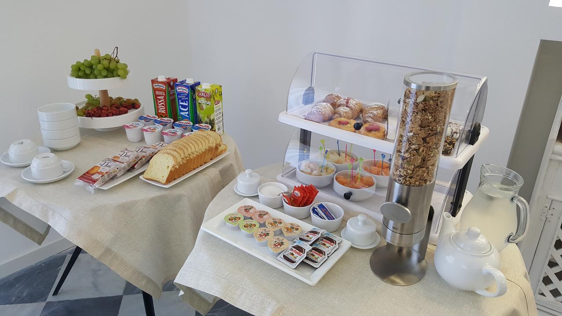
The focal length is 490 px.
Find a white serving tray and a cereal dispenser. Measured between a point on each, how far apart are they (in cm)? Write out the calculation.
White serving tray: at (263, 251), depth ≈ 103.0 cm
Cereal dispenser: at (413, 176), depth ≈ 94.6 cm
Difference in the image plane ≈ 33.4 cm
Depth difference = 103.0 − 94.6 = 8.4 cm
Total distance = √(difference in the image plane² + depth difference²) = √(33.4² + 8.4²) = 34.4 cm
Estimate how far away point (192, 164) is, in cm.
139.2
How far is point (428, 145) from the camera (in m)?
0.922
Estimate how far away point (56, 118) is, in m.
1.427
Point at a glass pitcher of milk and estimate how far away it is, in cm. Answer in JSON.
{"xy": [497, 207], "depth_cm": 99.5}
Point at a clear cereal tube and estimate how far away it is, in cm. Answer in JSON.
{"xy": [421, 126], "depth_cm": 90.9}
